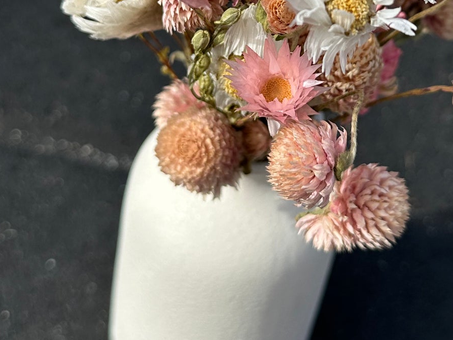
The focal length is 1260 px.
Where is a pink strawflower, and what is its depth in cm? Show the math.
Location: (360, 212)
Edge pixels: (307, 241), (406, 187)
Size in pixels = √((406 - 307)² + (241 - 187)²) = 113 px
Physical size ≈ 2.9 cm
Distance = focal length · physical size / size in pixels = 1260 · 2.9 / 113 = 32.3 cm
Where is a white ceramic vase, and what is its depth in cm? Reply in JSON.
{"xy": [209, 296], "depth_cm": 41.7}
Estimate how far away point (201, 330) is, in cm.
43.3
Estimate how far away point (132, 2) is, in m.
0.347
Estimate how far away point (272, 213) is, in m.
0.402
